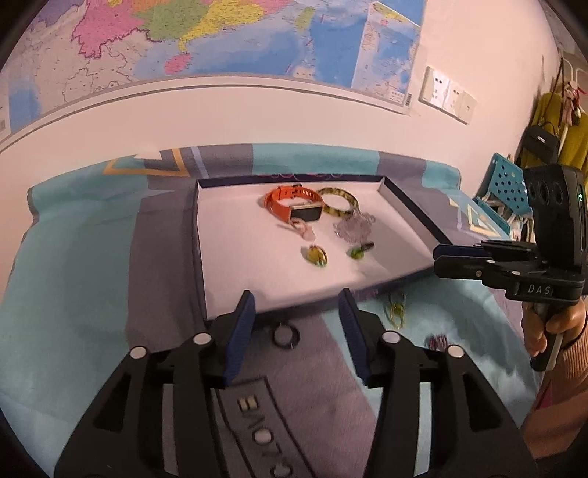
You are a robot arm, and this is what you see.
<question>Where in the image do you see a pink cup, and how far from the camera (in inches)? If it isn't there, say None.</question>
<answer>None</answer>
<question>Where in the image do you see a pink pendant, and how far from the camera (in inches)? If it isn't there, say None.</question>
<answer><303, 228>, 10.0 inches</answer>
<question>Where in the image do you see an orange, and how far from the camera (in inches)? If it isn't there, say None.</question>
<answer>None</answer>
<question>Compute the depth of point <423, 198> in camera coordinates.</question>
<answer>roughly 15.5 inches</answer>
<question>Point to a yellow-green charm. If it isn't there, say None.</question>
<answer><317, 256></answer>
<question>Point <365, 115> to point <438, 339>, how far?</question>
<answer>roughly 14.9 inches</answer>
<question>I want to know how far point <290, 380> is from the green charm at <358, 251>. If it isn't there, say None.</question>
<answer>roughly 6.0 inches</answer>
